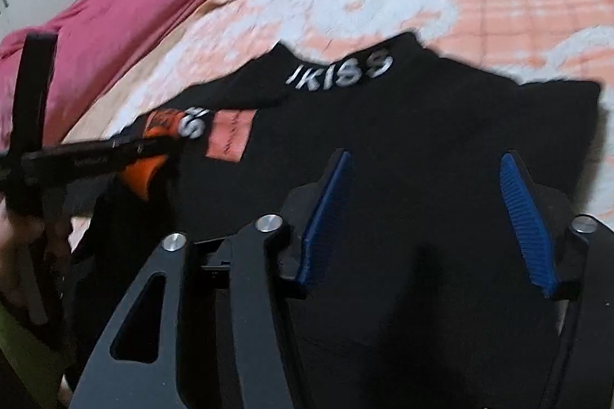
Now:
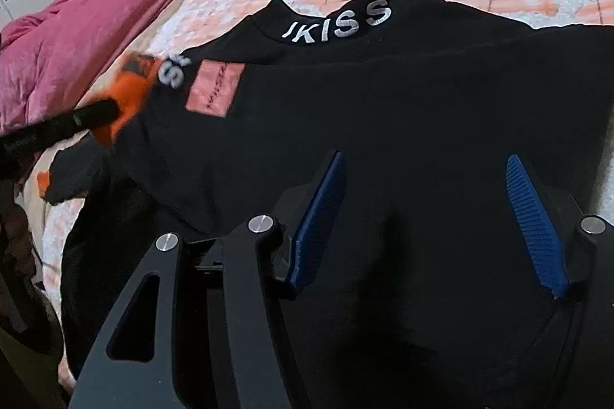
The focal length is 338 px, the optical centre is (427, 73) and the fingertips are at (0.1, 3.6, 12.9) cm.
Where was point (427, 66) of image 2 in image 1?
[423, 118]
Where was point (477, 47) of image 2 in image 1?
[469, 98]
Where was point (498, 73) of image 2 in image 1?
[487, 125]
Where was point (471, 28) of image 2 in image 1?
[464, 81]
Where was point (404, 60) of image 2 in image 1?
[402, 110]
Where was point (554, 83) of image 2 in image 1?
[536, 135]
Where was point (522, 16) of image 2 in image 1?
[511, 68]
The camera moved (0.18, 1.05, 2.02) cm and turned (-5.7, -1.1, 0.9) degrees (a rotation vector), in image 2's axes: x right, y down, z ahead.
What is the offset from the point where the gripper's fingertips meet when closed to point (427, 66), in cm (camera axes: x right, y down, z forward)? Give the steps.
In image 1: (423, 118)
Lens distortion: small
With the camera's turn undone = (423, 118) rotated by (5.7, 1.1, -0.9) degrees = (430, 84)
Parallax in y = 84 - 66 = 18 px
Pixels from centre = 84 - 73 = 11 px
Depth = (focal length · move down - pixels from centre · move ahead) / parallax = (338 · 1.05 - 11 · 2.02) / 18 = (354.9 - 22.22) / 18 = 332.68 / 18 = 18.5 cm
Right of the camera = (x - centre x) · depth / focal length = (427 - 427) · 18.5 / 338 = 0.0 cm
Down from the camera = (y - centre y) · depth / focal length = (66 - 73) · 18.5 / 338 = -0.4 cm
Offset = (right, down, depth) - fingertips = (0.0, -0.4, 18.5) - (0.1, 3.6, 12.9) = (-0.1, -4.0, 5.6) cm
Between the fingers? no
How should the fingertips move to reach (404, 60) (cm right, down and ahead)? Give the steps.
In image 1: (402, 110)
Lens distortion: small
With the camera's turn undone = (402, 110) rotated by (5.7, 1.1, -0.9) degrees = (409, 77)
Parallax in y = 77 - 60 = 17 px
Pixels from centre = 77 - 73 = 4 px
Depth = (focal length · move down - pixels from centre · move ahead) / parallax = (338 · 1.05 - 4 · 2.02) / 17 = (354.9 - 8.08) / 17 = 346.82 / 17 = 20.4 cm
Right of the camera = (x - centre x) · depth / focal length = (404 - 427) · 20.4 / 338 = -1.4 cm
Down from the camera = (y - centre y) · depth / focal length = (60 - 73) · 20.4 / 338 = -0.8 cm
Offset = (right, down, depth) - fingertips = (-1.4, -0.8, 20.4) - (0.1, 3.6, 12.9) = (-1.5, -4.4, 7.5) cm
Between the fingers? no
